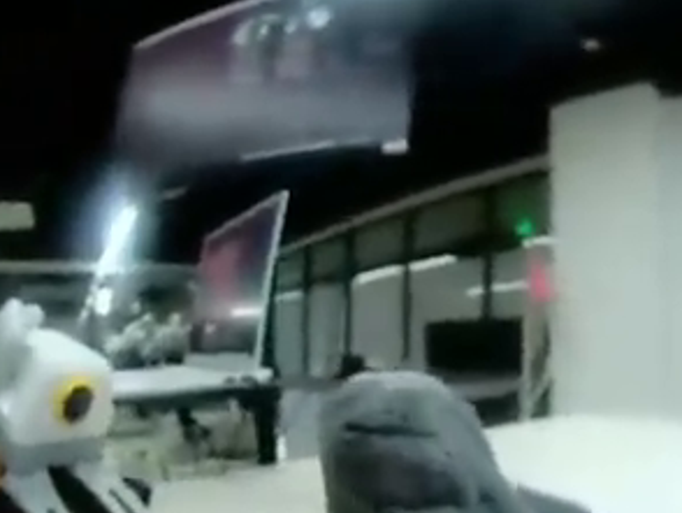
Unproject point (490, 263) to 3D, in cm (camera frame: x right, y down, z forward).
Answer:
(120.9, 4.5, 389.6)

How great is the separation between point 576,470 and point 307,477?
382 mm

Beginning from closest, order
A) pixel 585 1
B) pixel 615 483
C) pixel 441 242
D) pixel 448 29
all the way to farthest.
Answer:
pixel 615 483
pixel 585 1
pixel 448 29
pixel 441 242

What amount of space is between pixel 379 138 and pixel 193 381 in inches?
15.87

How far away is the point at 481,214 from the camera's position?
4.055 meters

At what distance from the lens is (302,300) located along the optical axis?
5976 millimetres

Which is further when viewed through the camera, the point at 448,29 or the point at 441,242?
the point at 441,242

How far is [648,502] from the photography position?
1.305 feet

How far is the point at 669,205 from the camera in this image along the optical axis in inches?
92.46

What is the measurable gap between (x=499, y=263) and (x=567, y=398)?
1.455 metres

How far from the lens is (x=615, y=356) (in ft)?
7.861

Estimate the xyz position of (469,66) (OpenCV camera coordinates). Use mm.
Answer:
(753, -1315, 3102)

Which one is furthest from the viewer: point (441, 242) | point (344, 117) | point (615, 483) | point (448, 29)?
point (441, 242)

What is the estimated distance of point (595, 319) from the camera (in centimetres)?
253.3

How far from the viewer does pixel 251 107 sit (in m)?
0.761

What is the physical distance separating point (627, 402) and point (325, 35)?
251.9 cm

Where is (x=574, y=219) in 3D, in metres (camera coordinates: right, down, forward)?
(1.375, -0.268, 2.753)

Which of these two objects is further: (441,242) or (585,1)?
(441,242)

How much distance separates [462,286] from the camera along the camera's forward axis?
13.437ft

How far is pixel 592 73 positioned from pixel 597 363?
191.1 cm

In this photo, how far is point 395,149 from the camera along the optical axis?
0.656 metres

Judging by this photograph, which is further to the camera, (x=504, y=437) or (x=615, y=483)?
(x=504, y=437)

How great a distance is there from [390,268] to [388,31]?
13.768 feet
